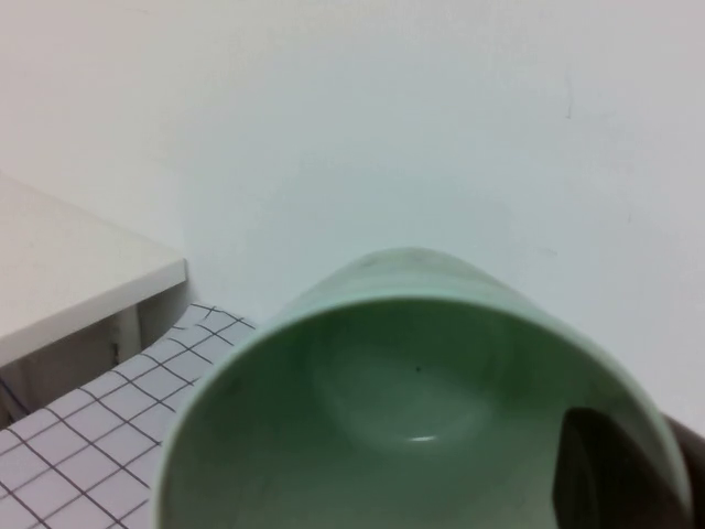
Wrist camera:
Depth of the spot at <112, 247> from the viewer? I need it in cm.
88.7 cm
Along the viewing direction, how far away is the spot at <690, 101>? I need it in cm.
42.6 cm
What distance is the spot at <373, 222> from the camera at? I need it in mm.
627 mm
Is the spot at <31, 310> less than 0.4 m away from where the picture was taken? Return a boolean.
false
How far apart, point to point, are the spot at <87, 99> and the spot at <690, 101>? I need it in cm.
65.8 cm
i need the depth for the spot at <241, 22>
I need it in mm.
616 mm
